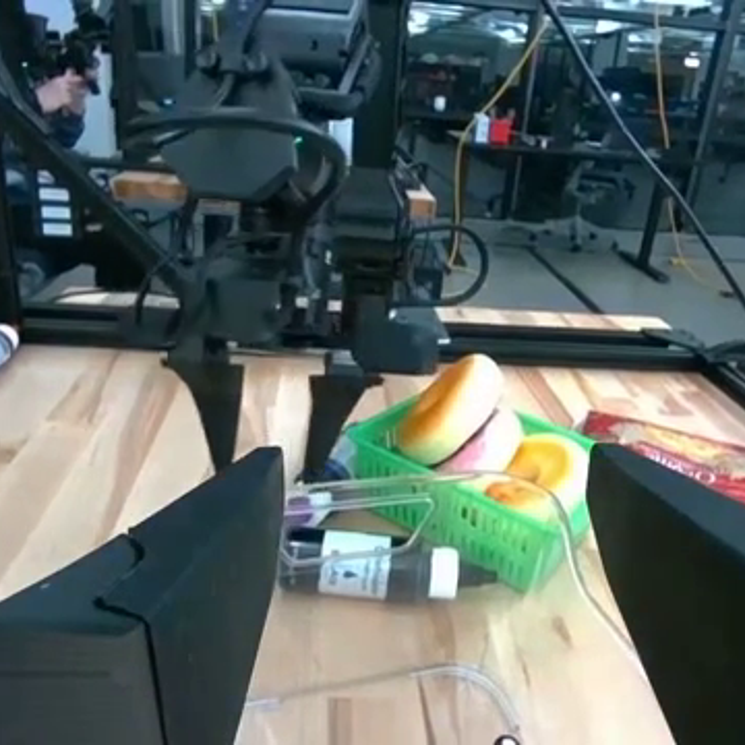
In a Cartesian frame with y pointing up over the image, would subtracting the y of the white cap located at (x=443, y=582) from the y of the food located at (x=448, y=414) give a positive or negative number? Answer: Positive
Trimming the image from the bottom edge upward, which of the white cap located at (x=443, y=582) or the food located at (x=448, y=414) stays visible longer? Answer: The food
